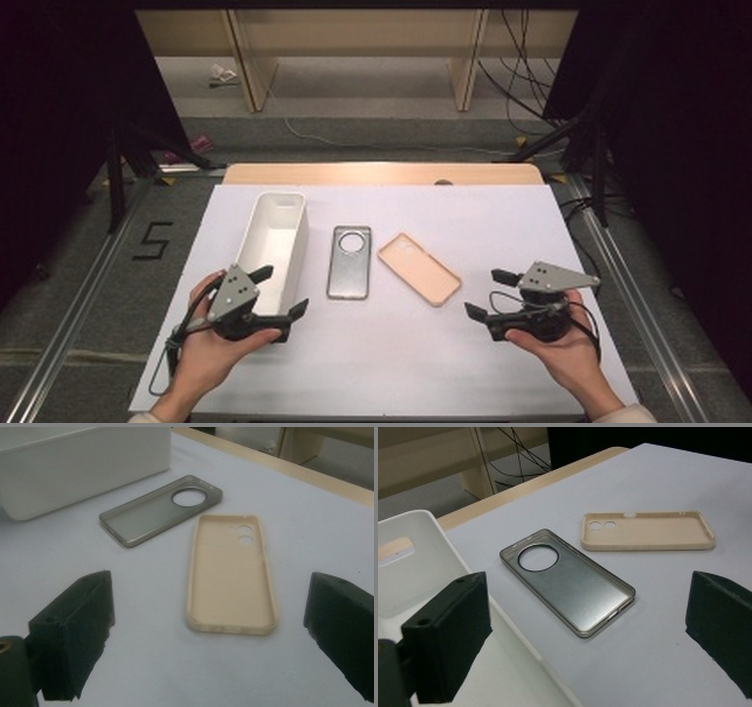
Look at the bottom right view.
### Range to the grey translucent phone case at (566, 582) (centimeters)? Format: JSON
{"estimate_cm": 29.6}

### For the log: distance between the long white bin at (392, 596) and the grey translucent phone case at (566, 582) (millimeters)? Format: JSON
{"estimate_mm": 189}

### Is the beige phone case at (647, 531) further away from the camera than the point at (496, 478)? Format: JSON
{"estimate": false}

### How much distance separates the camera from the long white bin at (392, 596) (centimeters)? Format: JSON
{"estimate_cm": 27.3}

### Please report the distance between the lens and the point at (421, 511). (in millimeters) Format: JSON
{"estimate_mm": 248}

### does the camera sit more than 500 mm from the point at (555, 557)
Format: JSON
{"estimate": false}

